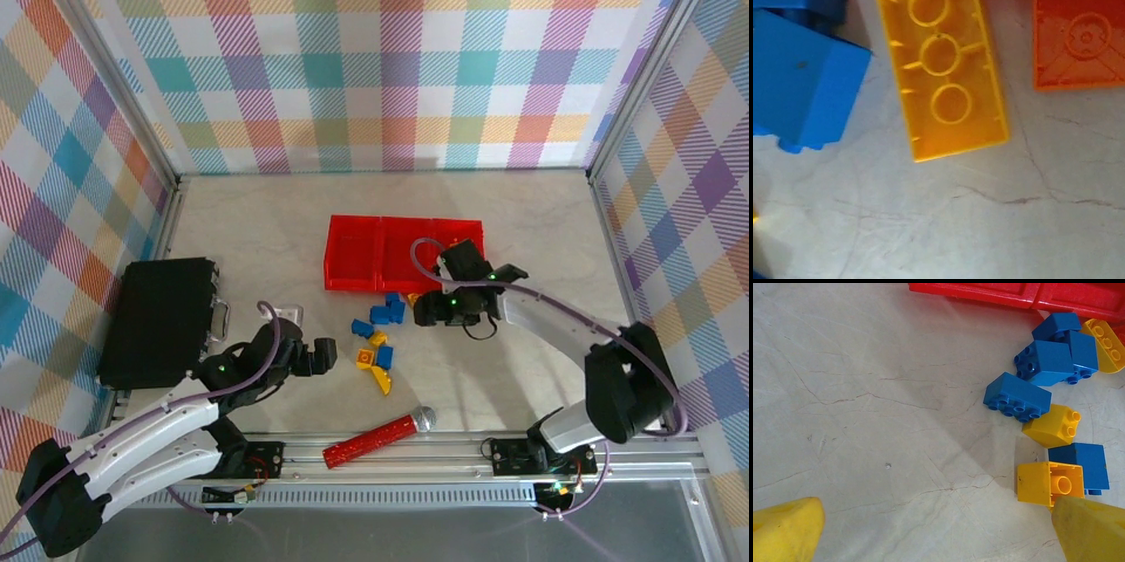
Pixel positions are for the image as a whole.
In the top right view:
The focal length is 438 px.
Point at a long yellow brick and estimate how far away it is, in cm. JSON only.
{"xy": [940, 59], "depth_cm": 14.0}
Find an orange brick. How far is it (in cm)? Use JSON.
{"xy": [1090, 37], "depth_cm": 13.1}
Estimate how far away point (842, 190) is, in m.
0.182
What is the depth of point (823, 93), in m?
0.150
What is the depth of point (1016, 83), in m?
0.151
